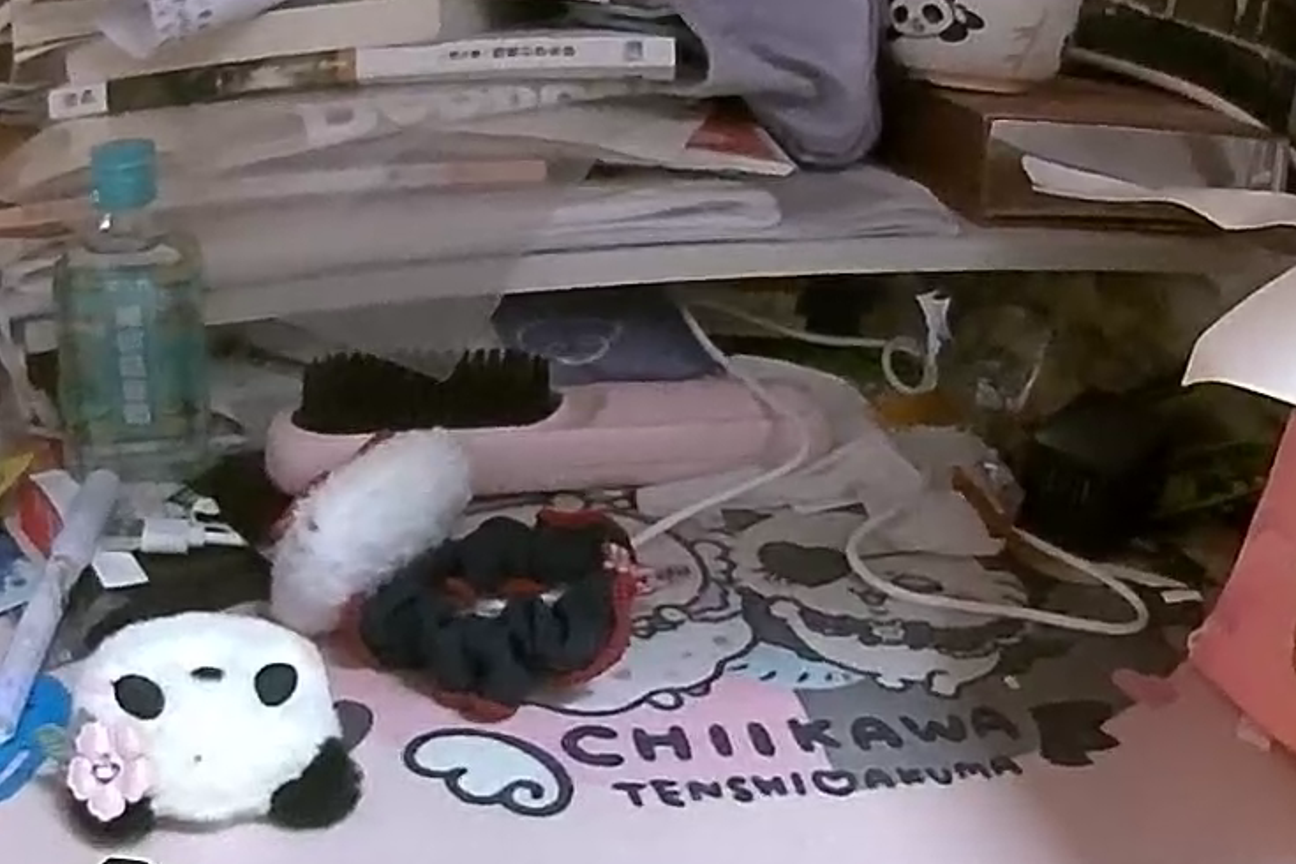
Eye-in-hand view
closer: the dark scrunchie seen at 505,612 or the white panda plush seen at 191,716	the white panda plush
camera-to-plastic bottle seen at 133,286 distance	12.6 inches
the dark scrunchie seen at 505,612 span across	2.6 inches
